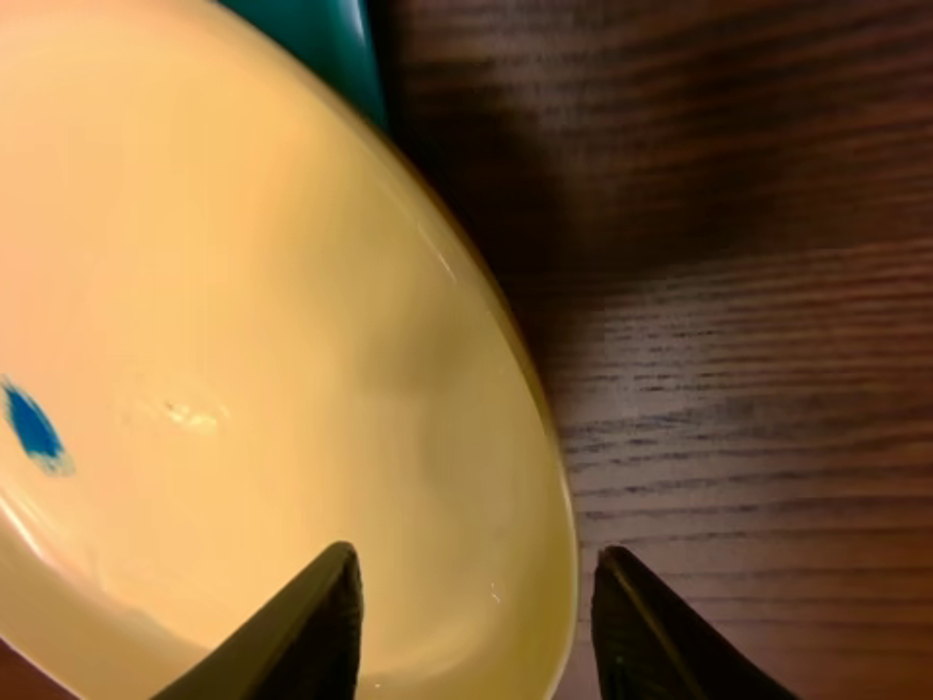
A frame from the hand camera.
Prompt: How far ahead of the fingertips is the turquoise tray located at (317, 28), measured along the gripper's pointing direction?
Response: About 44mm

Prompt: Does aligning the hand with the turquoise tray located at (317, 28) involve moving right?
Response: No

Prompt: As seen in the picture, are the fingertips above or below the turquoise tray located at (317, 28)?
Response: Below

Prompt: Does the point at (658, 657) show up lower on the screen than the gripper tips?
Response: Yes

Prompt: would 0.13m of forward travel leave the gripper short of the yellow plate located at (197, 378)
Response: No

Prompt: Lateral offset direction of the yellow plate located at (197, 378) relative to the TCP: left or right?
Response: Left

